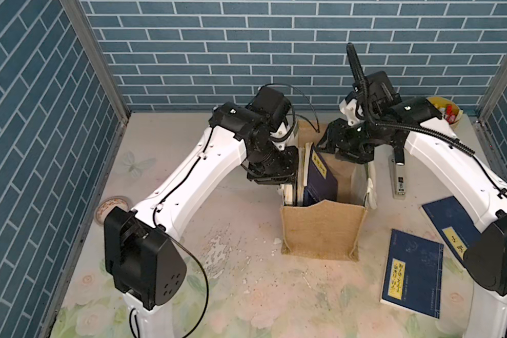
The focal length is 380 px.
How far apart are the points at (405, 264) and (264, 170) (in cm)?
44.9
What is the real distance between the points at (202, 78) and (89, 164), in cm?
40.8
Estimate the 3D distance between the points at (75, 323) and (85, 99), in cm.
57.3
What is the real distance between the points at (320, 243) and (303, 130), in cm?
27.1
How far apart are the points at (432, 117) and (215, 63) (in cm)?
71.8
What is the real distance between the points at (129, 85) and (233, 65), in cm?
34.4
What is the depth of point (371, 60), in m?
1.115
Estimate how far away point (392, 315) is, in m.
0.839
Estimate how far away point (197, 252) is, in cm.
92.8
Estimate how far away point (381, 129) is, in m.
0.630
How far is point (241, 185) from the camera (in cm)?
104.5
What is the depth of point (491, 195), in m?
0.512
